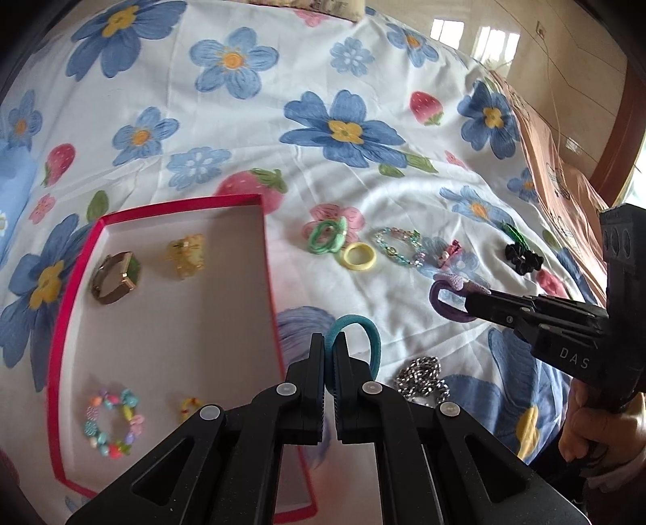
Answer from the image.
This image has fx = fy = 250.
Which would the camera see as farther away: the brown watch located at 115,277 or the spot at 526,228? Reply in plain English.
Comparing how far the brown watch located at 115,277 and the spot at 526,228 are from the camera, the farther is the spot at 526,228.
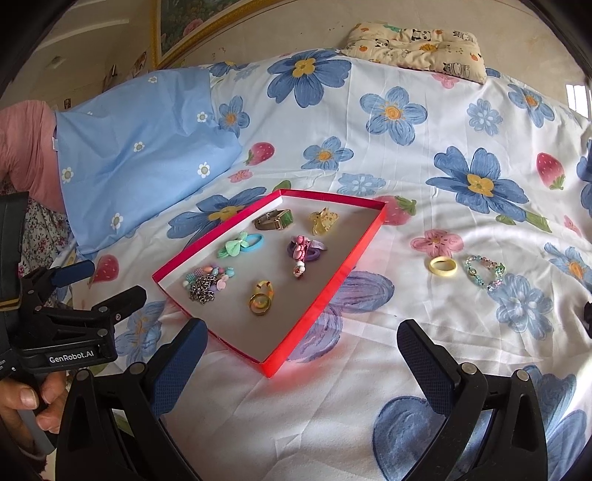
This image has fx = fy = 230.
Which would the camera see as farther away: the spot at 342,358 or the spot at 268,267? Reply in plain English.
Comparing how far the spot at 342,358 and the spot at 268,267 are from the camera, the farther is the spot at 268,267.
